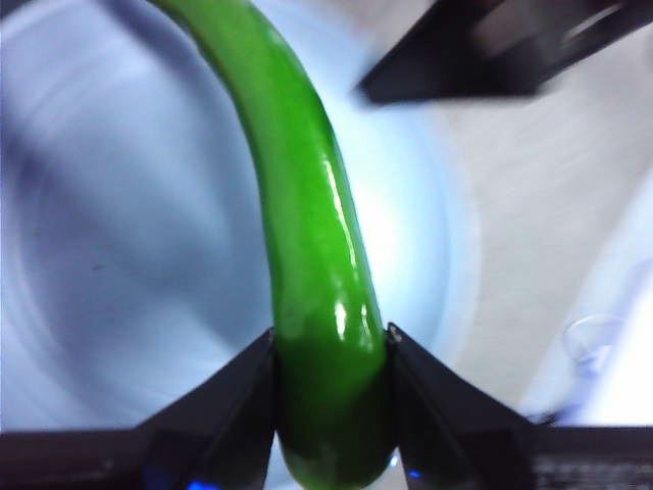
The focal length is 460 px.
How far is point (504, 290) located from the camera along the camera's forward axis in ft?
1.075

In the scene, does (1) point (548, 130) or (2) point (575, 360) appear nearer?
(2) point (575, 360)

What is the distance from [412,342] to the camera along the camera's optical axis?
0.116 meters

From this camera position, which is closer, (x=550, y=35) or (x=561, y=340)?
(x=550, y=35)

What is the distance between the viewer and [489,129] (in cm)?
36.4

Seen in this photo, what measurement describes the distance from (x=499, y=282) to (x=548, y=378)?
0.234 feet

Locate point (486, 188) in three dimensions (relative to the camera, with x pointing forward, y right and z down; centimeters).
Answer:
(34.8, 11.4, -4.3)

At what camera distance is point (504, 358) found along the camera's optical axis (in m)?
0.314

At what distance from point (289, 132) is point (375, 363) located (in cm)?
6.4

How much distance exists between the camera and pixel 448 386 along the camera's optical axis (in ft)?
0.305

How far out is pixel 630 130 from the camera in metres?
0.394

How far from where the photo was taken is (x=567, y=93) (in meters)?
0.392

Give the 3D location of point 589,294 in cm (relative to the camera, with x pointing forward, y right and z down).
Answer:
(34.2, 18.7, 3.6)

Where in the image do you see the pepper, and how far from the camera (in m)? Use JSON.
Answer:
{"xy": [307, 235], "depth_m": 0.117}

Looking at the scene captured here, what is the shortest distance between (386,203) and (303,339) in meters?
0.220

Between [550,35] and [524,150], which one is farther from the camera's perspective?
[524,150]

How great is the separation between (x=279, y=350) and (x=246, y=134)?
6.1 centimetres

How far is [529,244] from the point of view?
13.48 inches

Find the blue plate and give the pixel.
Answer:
[123,256]
